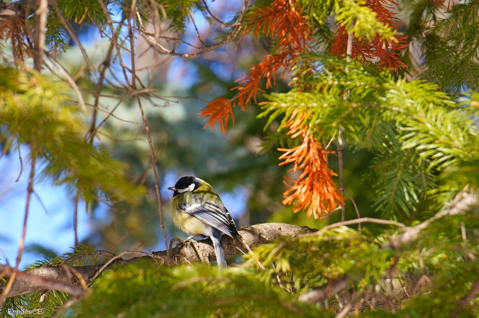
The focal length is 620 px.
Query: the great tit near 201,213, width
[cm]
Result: 6.6 centimetres
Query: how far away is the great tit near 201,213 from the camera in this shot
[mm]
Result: 781 millimetres
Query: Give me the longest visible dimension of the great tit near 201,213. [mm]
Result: 127 millimetres
